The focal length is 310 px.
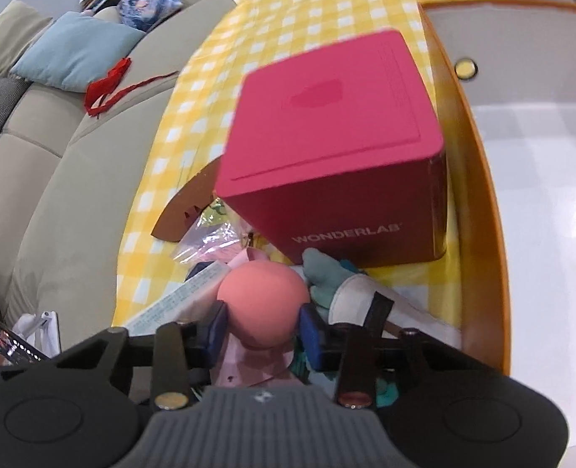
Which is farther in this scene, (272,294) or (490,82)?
(490,82)

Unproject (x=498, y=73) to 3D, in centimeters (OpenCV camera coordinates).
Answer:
(18.1, -13.4, 19.6)

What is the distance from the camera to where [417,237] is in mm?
172

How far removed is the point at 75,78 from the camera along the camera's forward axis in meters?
0.815

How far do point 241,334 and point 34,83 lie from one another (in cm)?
127.7

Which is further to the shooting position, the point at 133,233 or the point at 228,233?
the point at 133,233

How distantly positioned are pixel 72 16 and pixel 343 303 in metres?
1.487

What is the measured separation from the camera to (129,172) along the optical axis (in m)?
0.477

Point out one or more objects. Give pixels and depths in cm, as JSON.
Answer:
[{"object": "matte red box", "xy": [337, 137], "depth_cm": 13.8}]

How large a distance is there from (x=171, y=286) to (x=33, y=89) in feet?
3.652

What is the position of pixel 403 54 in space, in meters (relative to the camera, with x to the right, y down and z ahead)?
(0.065, -0.098, 0.144)

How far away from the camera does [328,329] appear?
0.373 ft

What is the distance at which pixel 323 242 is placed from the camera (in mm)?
189

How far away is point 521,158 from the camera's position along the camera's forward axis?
0.652 ft

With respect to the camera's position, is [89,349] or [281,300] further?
[281,300]

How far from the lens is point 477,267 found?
0.412 feet

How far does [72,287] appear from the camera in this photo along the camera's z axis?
0.411 meters

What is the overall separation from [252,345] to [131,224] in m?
0.312
